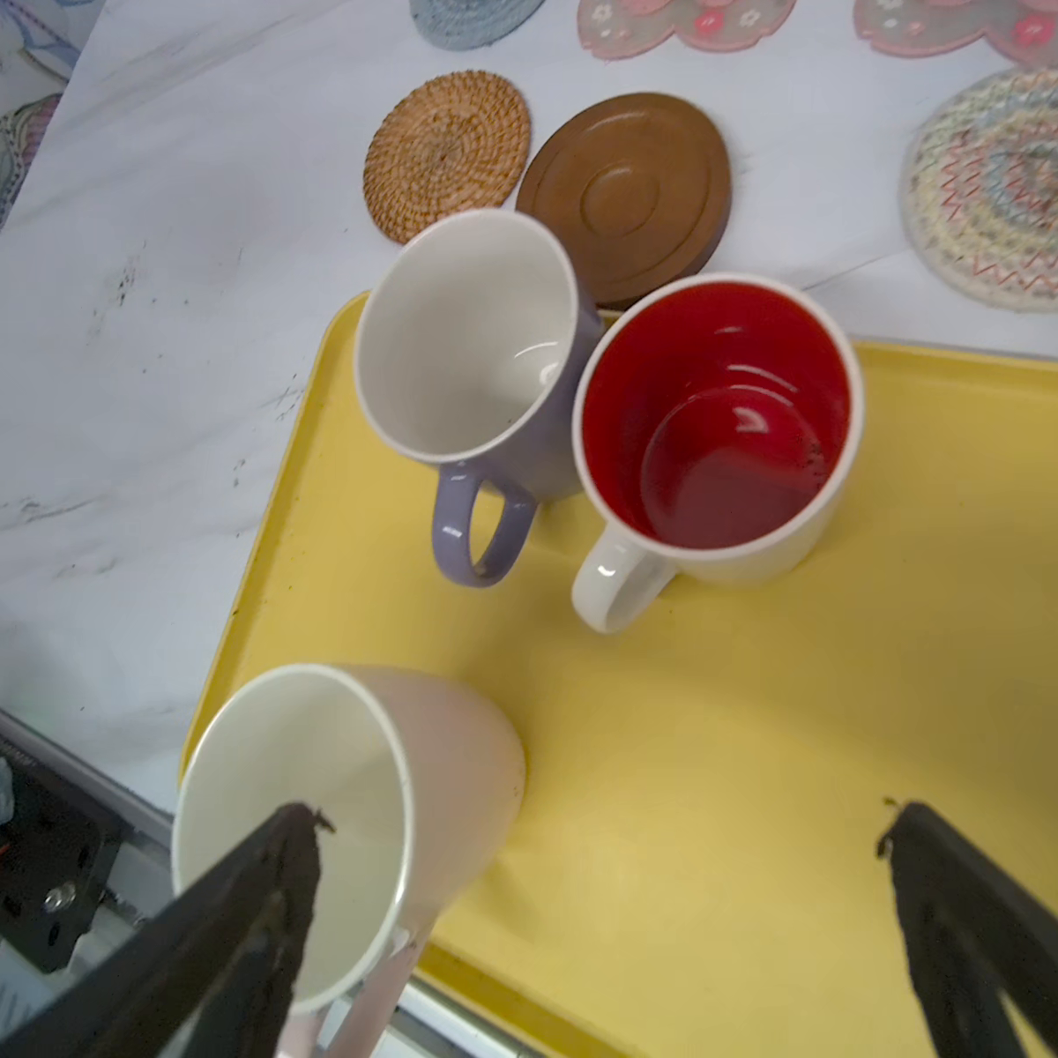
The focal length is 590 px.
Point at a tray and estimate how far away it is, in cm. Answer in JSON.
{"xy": [963, 663], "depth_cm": 21.0}
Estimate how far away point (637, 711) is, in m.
0.241
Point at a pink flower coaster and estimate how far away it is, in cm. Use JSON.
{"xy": [733, 34], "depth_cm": 30.0}
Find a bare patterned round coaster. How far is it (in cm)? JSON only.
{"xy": [451, 145], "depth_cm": 34.0}
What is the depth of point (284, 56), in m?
0.414
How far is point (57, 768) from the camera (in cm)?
32.9
